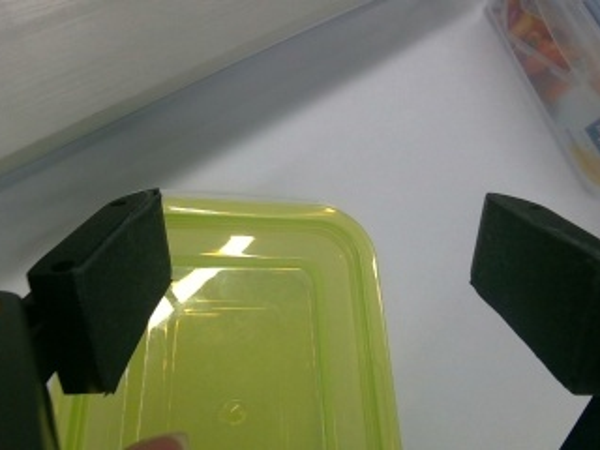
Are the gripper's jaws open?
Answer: Yes, they are open.
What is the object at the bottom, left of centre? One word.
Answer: Lid
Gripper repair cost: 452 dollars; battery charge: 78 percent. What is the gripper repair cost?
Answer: 452 dollars
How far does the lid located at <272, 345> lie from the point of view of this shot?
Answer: 0.186 metres
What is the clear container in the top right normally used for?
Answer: It is normally used for storing and carrying small items.
